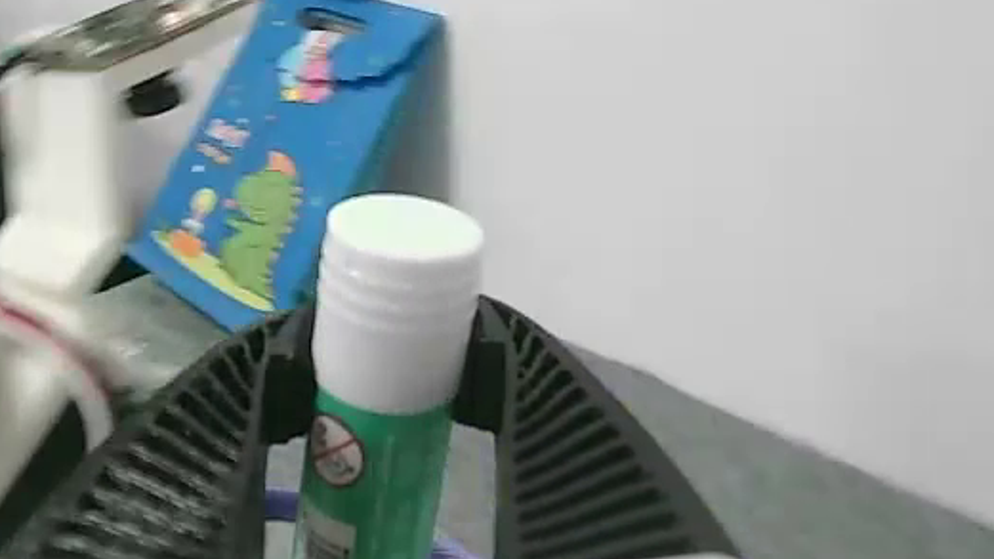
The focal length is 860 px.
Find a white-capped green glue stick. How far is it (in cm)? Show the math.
Pixel: (378, 407)
Endpoints: (315, 401), (450, 413)
Size in the image = √((450 − 315)² + (413 − 401)²) = 136 px
Physical size ≈ 1.9 cm
Depth = focal length × physical size ÷ size in the image = 860 × 1.9 ÷ 136 = 12.0 cm
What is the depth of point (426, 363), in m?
0.114
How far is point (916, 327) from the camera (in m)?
0.459
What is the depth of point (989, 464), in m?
0.449
